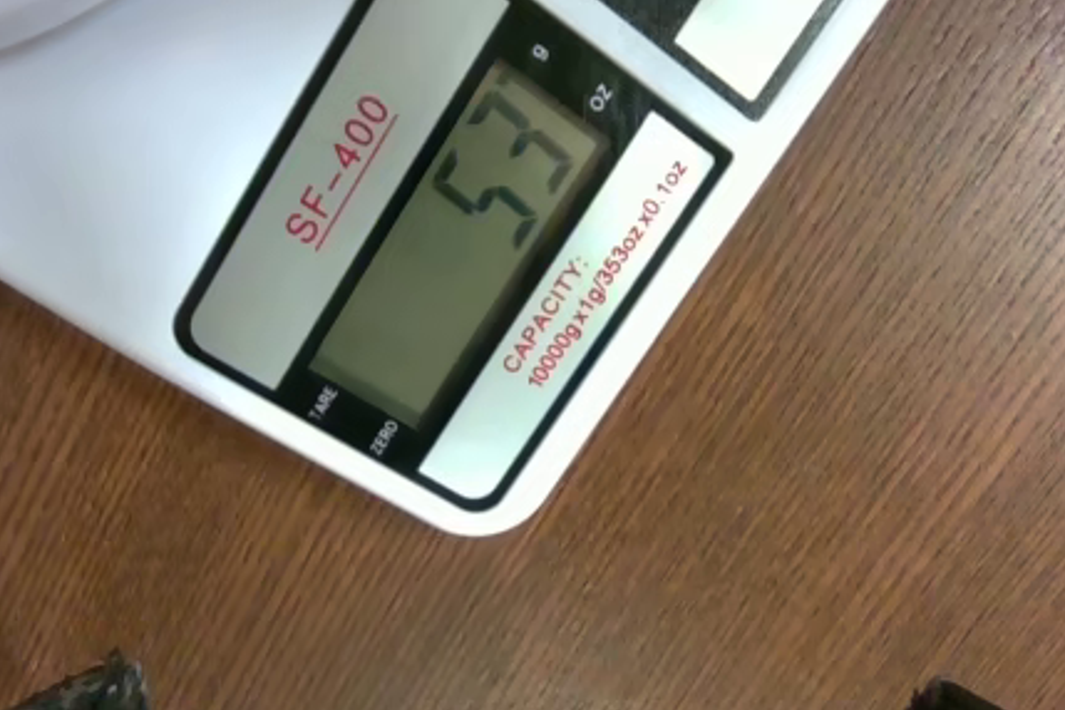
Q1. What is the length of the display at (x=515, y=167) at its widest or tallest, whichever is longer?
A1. Around 0.052m long.

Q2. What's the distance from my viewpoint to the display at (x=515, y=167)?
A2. The camera is 0.117m from the display at (x=515, y=167).

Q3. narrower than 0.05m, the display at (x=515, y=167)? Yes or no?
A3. Yes.

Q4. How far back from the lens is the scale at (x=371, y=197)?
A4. About 0.115m from the camera.

